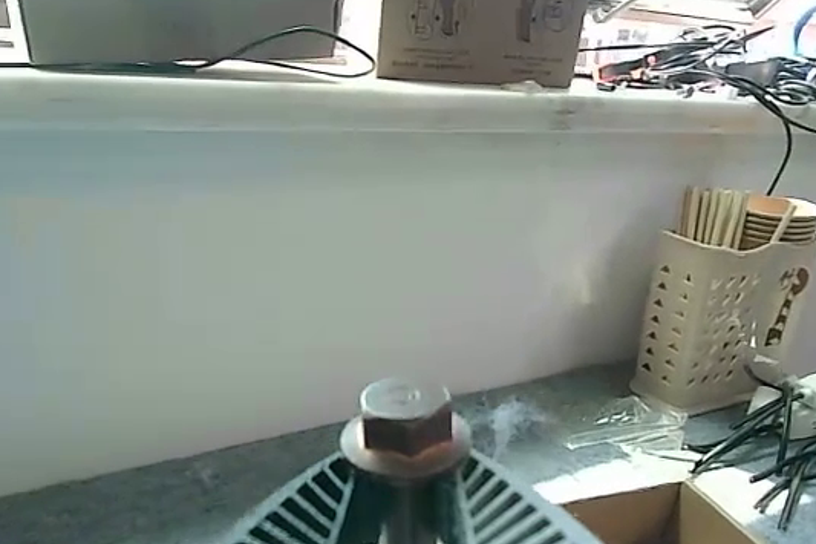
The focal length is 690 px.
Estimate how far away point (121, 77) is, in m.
0.38
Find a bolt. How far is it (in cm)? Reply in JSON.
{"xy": [404, 420], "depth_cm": 11.0}
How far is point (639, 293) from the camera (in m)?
0.70
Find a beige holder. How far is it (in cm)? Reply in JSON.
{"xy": [714, 298], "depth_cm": 59.3}
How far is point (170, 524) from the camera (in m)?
0.45
